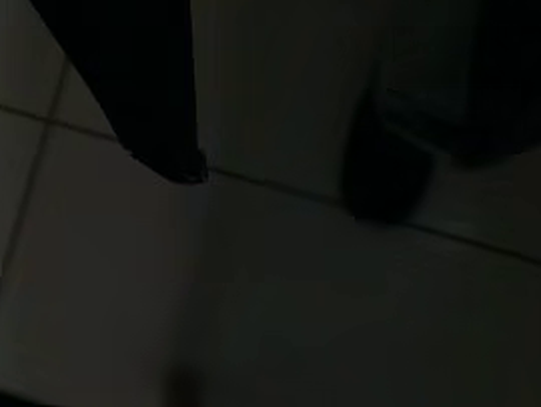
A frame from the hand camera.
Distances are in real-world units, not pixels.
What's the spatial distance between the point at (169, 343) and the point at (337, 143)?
Roughly 0.230 metres.
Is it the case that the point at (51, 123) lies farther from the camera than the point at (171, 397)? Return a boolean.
True
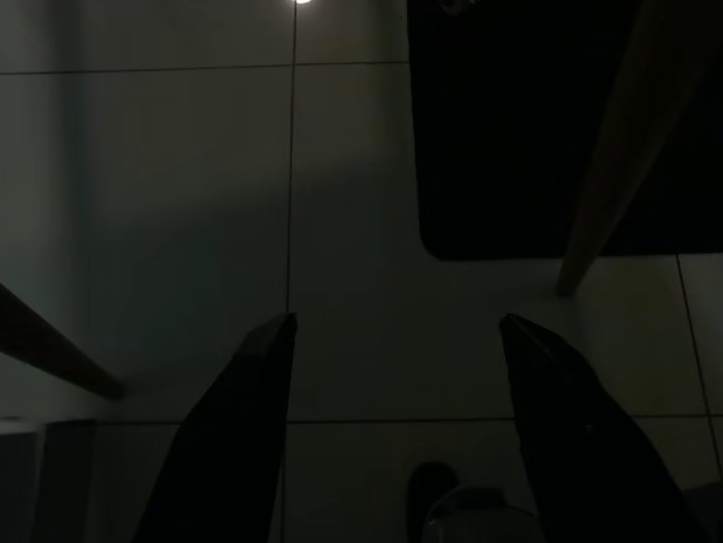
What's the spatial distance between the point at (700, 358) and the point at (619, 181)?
Roughly 0.460 metres.
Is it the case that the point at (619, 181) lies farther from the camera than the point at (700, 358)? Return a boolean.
False
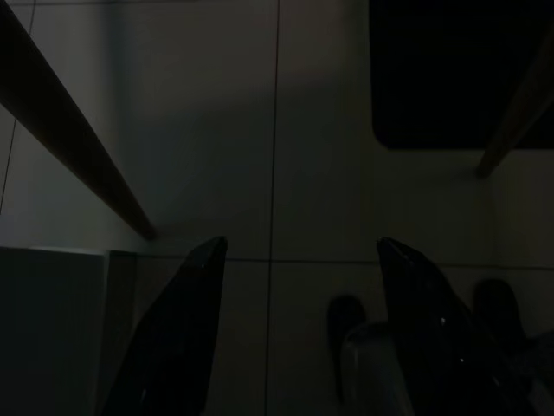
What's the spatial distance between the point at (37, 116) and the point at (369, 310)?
Roughly 0.617 metres.
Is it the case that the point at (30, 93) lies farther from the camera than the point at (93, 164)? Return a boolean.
False
